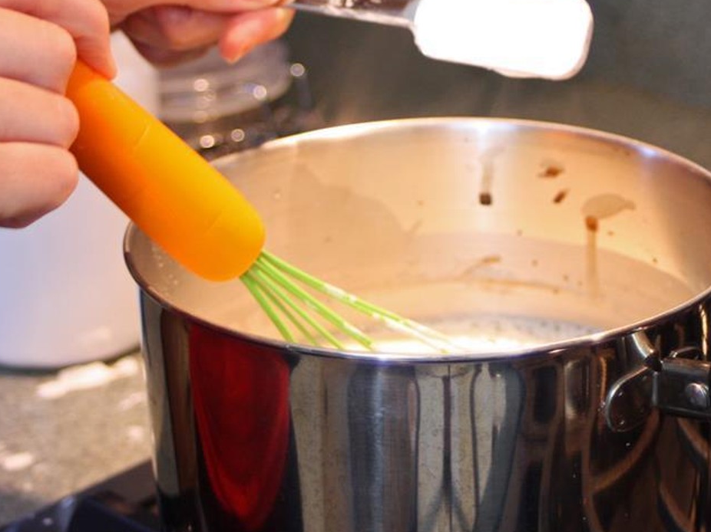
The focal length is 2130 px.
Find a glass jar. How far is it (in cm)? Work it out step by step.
Location: (236, 100)
Opposite edges: (160, 107), (310, 93)
Apparent size = sqrt((310 - 160)^2 + (107 - 93)^2) = 151 px
Real size ≈ 7.4 cm
Depth = focal length * real size / apparent size = 2130 * 7.4 / 151 = 104.4 cm
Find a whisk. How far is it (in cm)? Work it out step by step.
Location: (209, 218)
Opposite edges: (67, 94), (450, 350)
Apparent size = sqrt((450 - 67)^2 + (350 - 94)^2) = 461 px
Real size ≈ 14.6 cm
Depth = focal length * real size / apparent size = 2130 * 14.6 / 461 = 67.5 cm
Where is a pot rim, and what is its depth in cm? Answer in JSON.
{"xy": [464, 358], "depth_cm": 60.6}
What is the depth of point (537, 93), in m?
1.118
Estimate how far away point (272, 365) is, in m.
0.620
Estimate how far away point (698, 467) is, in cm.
66.1
